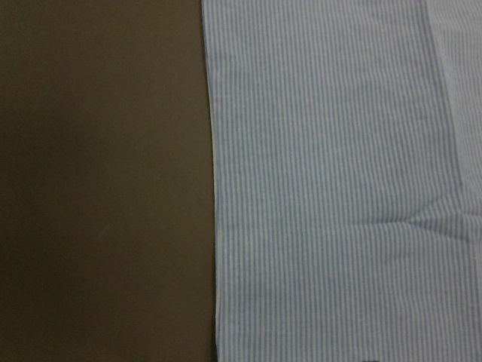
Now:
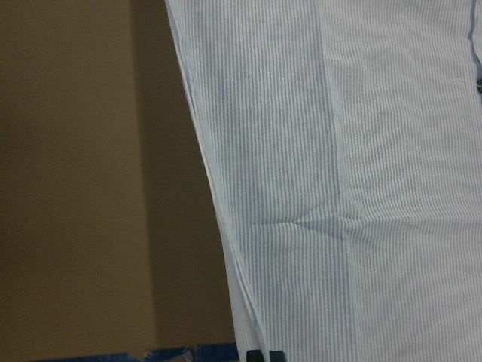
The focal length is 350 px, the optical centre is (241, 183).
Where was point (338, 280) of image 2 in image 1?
[465, 293]
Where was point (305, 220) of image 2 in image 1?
[420, 219]
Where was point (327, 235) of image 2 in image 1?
[449, 237]
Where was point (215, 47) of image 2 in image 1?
[300, 17]
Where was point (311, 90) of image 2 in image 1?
[416, 61]
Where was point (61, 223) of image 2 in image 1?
[135, 227]
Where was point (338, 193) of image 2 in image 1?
[459, 184]
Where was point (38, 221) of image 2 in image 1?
[110, 225]
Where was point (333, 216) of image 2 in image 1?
[455, 213]
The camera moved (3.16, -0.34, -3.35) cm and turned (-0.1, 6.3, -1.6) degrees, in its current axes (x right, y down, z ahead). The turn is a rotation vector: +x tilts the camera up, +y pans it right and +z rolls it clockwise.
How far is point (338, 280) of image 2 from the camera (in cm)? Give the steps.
Match in image 1: (465, 293)
Lens distortion: small
Corrected for the turn = (465, 293) rotated by (0.1, -6.3, 1.6) degrees = (411, 291)
Parallax in x = 411 - 338 = 73 px
Pixels from centre = 411 - 241 = 170 px
Depth = (focal length * move right - pixels from centre * move ahead) / parallax = (350 * 3.16 - 170 * (-3.35)) / 73 = (1106 - (-569.5)) / 73 = 1675.5 / 73 = 23.0 cm
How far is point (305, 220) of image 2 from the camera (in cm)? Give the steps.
Match in image 1: (420, 219)
Lens distortion: small
Corrected for the turn = (420, 219) rotated by (0.1, -6.3, 1.6) degrees = (373, 221)
Parallax in x = 373 - 305 = 68 px
Pixels from centre = 373 - 241 = 132 px
Depth = (focal length * move right - pixels from centre * move ahead) / parallax = (350 * 3.16 - 132 * (-3.35)) / 68 = (1106 - (-442.2)) / 68 = 1548.2 / 68 = 22.8 cm
